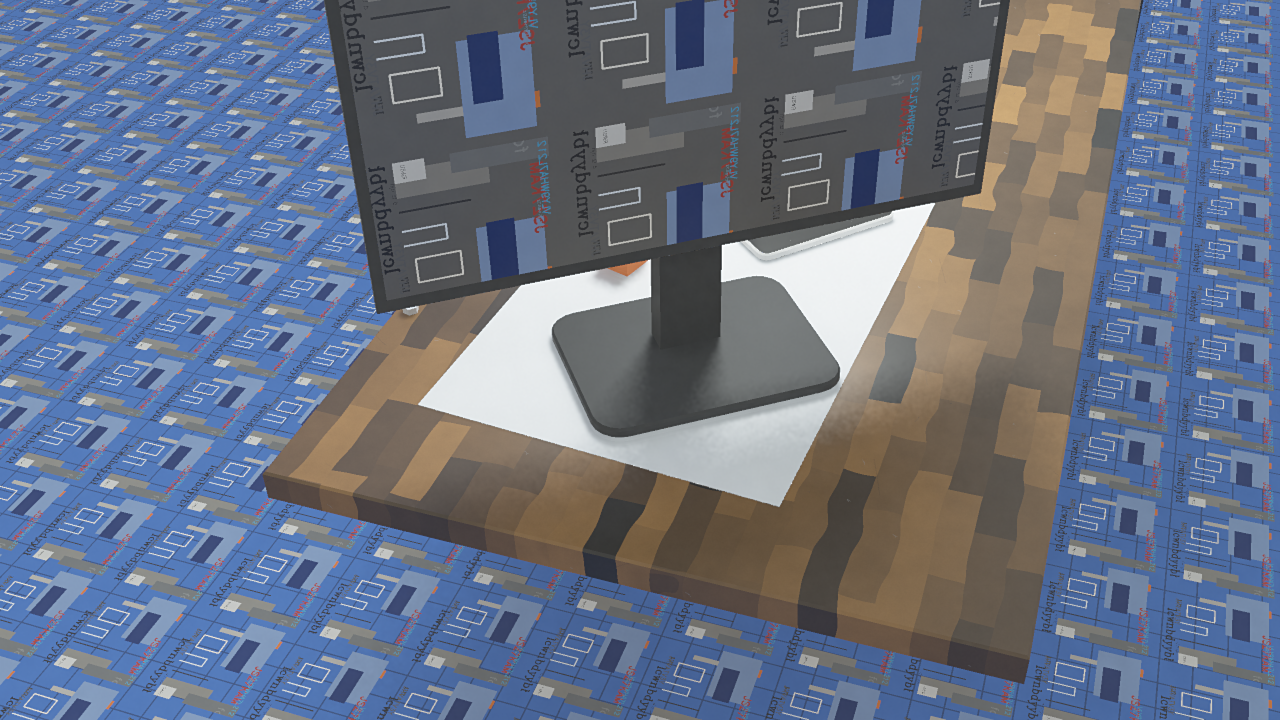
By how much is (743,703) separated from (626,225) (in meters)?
0.967

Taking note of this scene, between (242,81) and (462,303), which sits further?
(242,81)

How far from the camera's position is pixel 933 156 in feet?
3.848

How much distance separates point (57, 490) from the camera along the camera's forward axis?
7.357 ft

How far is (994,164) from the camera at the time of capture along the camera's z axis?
1472 mm

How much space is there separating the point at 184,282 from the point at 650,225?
180.0 cm

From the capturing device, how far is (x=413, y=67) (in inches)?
38.62

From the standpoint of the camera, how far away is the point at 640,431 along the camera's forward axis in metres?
1.141

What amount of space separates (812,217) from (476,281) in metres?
0.286

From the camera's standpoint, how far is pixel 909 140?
115.5 centimetres

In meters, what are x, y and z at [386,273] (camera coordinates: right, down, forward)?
(-0.193, -0.066, 1.073)

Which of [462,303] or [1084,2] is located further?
[1084,2]

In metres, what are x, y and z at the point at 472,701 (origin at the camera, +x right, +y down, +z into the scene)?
(-0.226, 0.460, 1.898)

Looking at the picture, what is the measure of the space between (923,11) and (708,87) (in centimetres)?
17.9

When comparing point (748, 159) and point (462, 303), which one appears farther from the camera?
point (462, 303)

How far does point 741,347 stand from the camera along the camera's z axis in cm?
121.7

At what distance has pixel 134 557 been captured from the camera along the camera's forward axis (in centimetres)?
212.3
